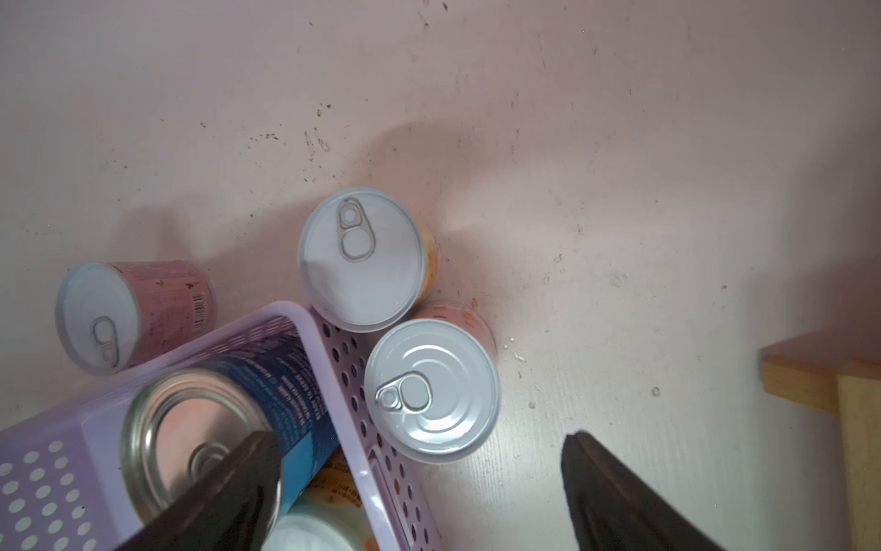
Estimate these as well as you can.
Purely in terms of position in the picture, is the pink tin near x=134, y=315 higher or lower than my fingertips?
higher
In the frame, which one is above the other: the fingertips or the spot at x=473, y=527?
the fingertips
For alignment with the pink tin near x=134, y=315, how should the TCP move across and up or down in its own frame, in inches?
left by 8.0 / down by 1.2
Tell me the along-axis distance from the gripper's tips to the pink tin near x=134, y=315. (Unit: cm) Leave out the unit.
11.5
